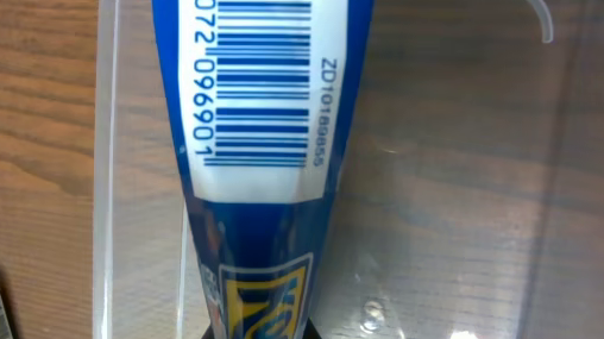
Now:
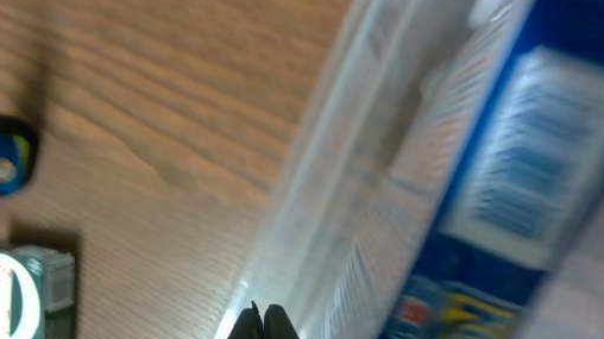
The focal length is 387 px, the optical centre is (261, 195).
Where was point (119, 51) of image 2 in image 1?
out of view
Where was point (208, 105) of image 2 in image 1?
[85, 104]
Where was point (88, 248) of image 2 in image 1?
[14, 281]
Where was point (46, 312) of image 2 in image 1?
out of view
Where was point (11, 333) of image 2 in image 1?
out of view
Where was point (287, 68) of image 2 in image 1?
[149, 45]
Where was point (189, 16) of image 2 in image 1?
[41, 18]
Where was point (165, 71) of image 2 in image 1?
[35, 82]
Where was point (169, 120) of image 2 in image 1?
[53, 130]
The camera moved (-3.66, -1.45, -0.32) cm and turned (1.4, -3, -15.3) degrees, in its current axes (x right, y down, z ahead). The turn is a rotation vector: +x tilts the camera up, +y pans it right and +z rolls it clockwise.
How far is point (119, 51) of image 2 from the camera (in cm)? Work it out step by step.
Match in image 1: out of view, so can't triangulate
Estimated depth: about 22.3 cm
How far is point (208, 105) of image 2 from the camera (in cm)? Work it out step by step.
Match in image 1: (85, 104)
Lens distortion: small
Corrected for the turn = (85, 104) rotated by (-1.4, 3, 15.3) degrees = (138, 76)
Parallax in x = 138 - 208 = -70 px
Pixels from centre = 138 - 261 = -123 px
Depth = (focal length * move right - pixels from centre * move ahead) / parallax = (387 * (-3.66) - (-123) * (-0.32)) / (-70) = (-1416.42 - 39.36) / (-70) = -1455.78 / (-70) = 20.8 cm
